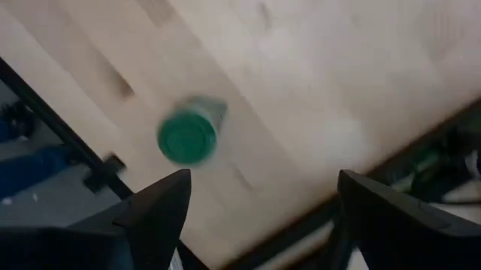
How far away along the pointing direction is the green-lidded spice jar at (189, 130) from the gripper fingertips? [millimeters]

~72 mm

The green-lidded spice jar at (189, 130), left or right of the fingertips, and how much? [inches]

2 in to the left

